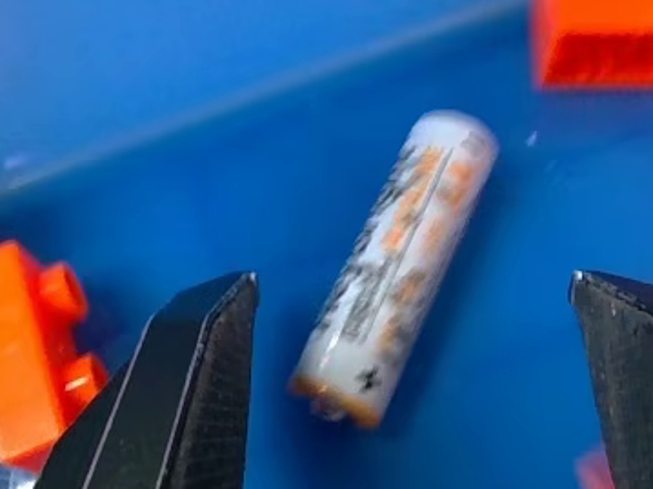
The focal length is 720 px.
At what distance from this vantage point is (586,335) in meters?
0.10

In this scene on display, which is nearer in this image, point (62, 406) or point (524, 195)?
point (62, 406)

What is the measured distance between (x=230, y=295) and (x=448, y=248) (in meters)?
0.04

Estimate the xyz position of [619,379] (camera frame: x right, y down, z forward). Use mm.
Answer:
(36, 16, 89)

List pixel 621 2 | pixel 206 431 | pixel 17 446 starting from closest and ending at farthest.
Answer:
pixel 206 431 < pixel 17 446 < pixel 621 2

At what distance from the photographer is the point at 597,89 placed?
137 mm

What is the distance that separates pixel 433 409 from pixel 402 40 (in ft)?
0.23

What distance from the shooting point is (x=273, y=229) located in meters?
0.13

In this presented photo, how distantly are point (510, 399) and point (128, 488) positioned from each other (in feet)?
0.23

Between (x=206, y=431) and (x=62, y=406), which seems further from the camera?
(x=62, y=406)

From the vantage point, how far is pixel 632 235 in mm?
125

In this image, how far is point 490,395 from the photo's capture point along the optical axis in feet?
0.37

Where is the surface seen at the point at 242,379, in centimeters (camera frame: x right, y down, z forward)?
(-1.0, 1.6, 8.7)

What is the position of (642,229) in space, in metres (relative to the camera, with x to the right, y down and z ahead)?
(0.054, -0.002, 0.125)

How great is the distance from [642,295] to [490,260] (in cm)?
3.8

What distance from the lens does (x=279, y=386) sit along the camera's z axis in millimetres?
115

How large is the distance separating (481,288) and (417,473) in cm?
3.3

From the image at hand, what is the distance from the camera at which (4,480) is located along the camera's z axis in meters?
0.11

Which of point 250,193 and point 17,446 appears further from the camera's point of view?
point 250,193

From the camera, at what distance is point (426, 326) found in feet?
0.39

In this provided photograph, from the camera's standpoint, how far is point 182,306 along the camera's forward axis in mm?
84

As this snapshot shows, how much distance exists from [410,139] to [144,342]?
64 mm

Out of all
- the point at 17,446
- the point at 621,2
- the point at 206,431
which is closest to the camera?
the point at 206,431
